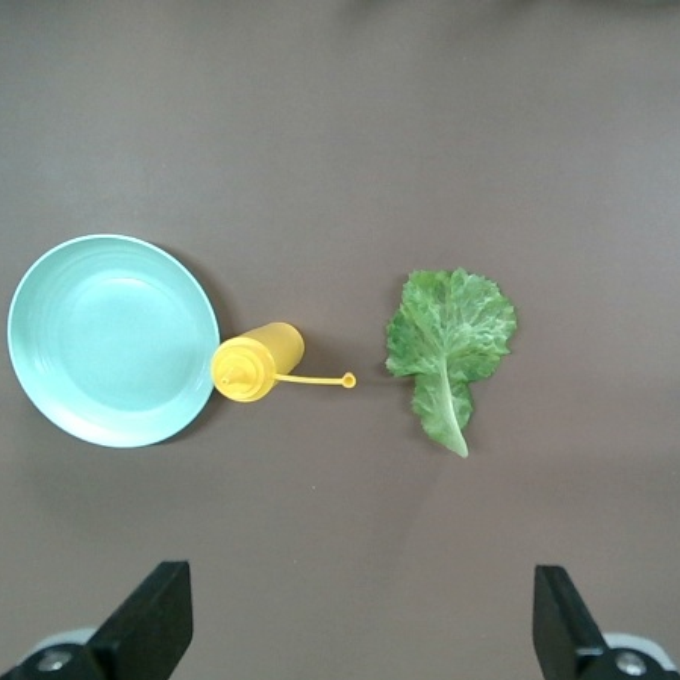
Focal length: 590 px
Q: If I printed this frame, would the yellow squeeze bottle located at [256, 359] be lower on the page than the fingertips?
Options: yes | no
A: no
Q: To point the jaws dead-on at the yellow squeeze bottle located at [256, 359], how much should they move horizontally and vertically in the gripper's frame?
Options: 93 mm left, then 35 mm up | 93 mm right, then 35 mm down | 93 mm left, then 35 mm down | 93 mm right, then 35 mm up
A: 93 mm left, then 35 mm up
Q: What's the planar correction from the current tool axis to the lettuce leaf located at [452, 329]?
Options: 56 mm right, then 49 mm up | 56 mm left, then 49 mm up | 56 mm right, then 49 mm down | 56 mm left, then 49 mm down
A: 56 mm right, then 49 mm up
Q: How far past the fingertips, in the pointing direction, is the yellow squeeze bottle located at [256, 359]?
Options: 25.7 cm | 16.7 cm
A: 25.7 cm
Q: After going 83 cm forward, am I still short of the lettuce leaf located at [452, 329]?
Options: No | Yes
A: No
